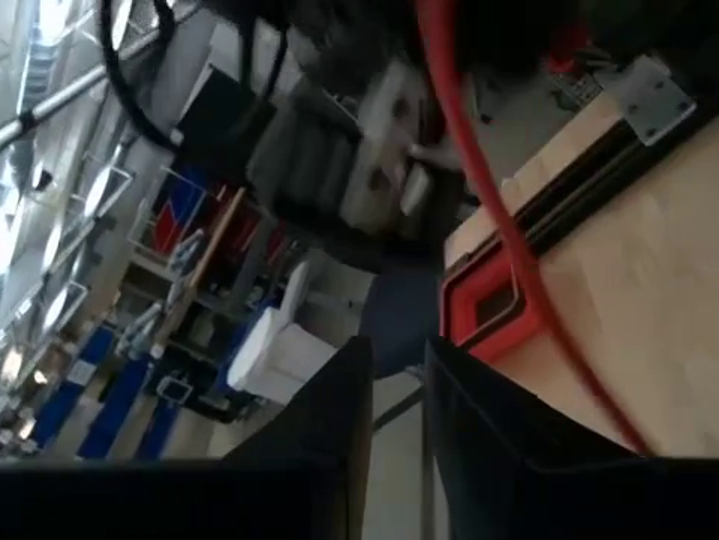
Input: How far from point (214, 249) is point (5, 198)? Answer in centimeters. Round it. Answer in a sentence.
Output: Taking depth into account, point (5, 198) and point (214, 249) are 226 cm apart.
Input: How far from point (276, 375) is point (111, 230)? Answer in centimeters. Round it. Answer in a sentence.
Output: Taking depth into account, point (111, 230) and point (276, 375) are 370 cm apart.
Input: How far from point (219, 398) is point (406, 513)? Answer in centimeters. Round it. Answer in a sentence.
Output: Taking depth into account, point (406, 513) and point (219, 398) are 264 cm apart.
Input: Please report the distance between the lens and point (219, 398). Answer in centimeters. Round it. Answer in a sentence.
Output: The depth of point (219, 398) is 404 cm.
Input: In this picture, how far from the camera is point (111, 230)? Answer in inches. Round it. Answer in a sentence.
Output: The range from the camera to point (111, 230) is 206 in.
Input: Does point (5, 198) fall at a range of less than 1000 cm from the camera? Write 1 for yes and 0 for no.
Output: 1
